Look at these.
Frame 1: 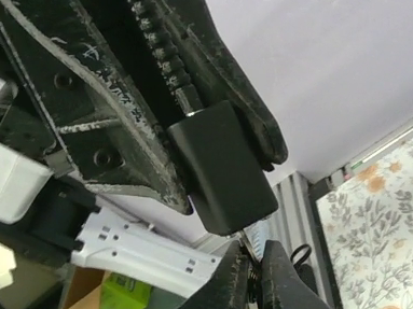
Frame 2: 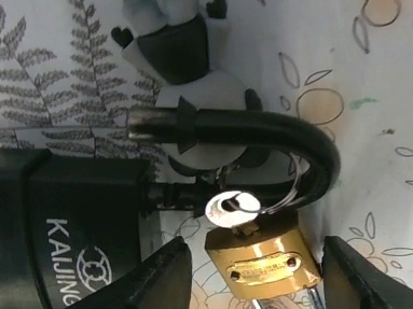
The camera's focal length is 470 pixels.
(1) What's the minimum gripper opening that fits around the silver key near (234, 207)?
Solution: about 1.5 centimeters
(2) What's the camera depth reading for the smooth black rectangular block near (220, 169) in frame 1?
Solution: about 11.7 centimeters
